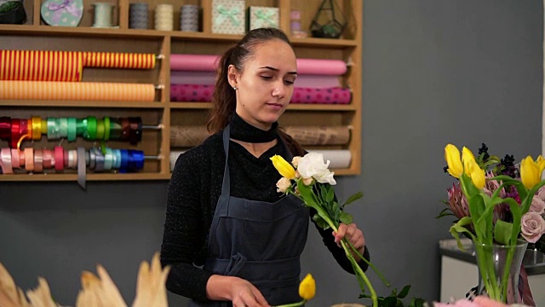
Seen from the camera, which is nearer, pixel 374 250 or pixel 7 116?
pixel 7 116

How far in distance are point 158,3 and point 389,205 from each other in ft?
4.60

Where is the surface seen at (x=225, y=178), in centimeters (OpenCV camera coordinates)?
(-13, 7, 203)

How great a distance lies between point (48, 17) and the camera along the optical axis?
2809mm

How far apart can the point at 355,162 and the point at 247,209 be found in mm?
1291

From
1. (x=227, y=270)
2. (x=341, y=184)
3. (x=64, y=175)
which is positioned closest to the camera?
(x=227, y=270)

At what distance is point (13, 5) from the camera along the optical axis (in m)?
2.75

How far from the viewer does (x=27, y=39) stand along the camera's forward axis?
2891mm

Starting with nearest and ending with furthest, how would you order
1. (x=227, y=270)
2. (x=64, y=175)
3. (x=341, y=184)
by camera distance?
(x=227, y=270) < (x=64, y=175) < (x=341, y=184)

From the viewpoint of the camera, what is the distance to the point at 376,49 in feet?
11.2

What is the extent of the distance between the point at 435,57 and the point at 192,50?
1.20 meters

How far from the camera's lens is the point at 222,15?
3.01 metres

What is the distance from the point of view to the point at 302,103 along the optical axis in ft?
10.4

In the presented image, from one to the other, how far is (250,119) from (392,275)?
1.65m

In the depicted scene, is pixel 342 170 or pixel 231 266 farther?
pixel 342 170

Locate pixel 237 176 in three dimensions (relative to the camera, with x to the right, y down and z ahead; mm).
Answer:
(-101, 64, 2062)

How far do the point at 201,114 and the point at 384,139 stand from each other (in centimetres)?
90

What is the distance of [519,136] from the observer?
12.1 ft

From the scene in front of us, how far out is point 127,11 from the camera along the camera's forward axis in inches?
113

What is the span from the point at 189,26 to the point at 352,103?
0.81 m

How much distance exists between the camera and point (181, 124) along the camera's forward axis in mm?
3084

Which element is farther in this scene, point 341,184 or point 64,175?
point 341,184

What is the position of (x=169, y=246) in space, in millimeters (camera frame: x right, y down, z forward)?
(-270, 243, 1904)
